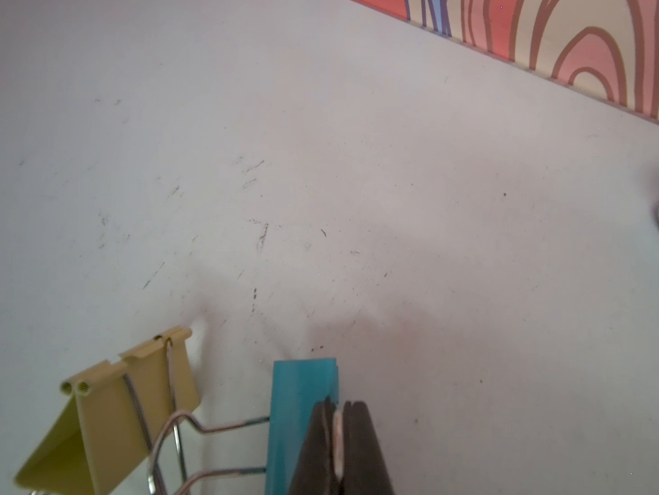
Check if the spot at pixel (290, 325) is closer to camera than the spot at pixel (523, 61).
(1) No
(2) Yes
2
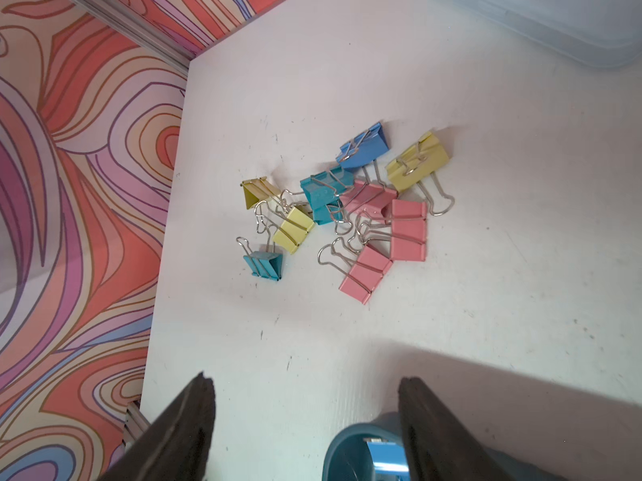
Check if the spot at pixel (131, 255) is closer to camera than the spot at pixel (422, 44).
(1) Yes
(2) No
2
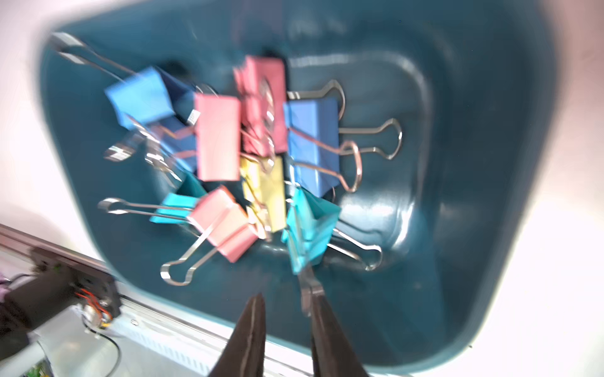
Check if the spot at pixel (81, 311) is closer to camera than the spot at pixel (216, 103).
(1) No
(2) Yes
1
